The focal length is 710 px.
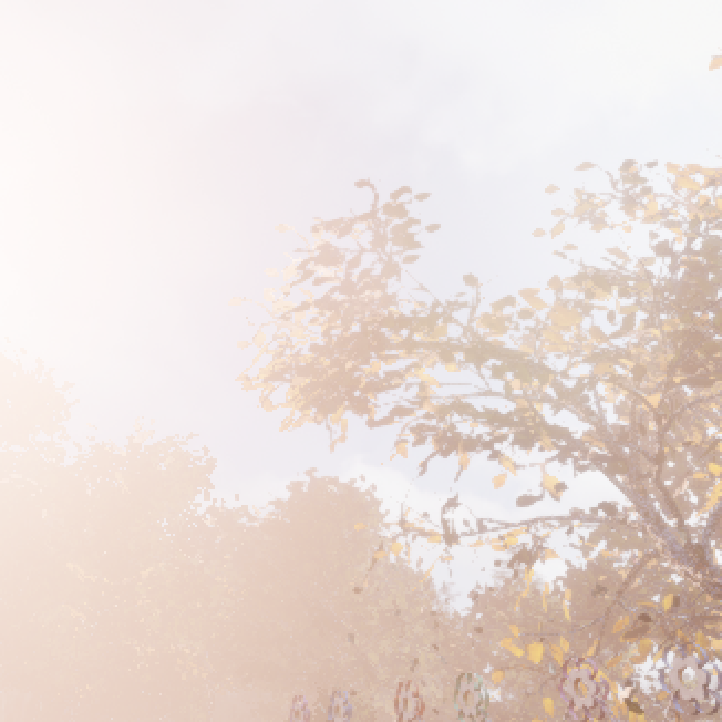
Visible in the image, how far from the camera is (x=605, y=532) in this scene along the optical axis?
4886cm

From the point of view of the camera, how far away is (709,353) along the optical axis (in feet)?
75.8

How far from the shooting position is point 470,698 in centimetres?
7114

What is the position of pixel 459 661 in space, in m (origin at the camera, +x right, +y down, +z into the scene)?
(8.46, 27.30, 73.96)

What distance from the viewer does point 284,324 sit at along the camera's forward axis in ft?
110

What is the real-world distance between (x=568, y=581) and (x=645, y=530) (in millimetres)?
36879

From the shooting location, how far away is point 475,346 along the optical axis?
2694 cm

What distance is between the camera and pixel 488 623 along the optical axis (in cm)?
7449

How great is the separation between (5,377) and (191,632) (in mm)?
33166

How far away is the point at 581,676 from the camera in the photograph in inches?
654

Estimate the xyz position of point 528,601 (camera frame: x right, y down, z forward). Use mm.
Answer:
(14300, 20706, 70643)

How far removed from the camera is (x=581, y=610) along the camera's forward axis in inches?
2277

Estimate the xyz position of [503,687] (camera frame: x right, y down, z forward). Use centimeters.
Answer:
(1190, 2810, 7077)

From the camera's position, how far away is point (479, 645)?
6693 centimetres

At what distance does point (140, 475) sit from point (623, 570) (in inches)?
1938
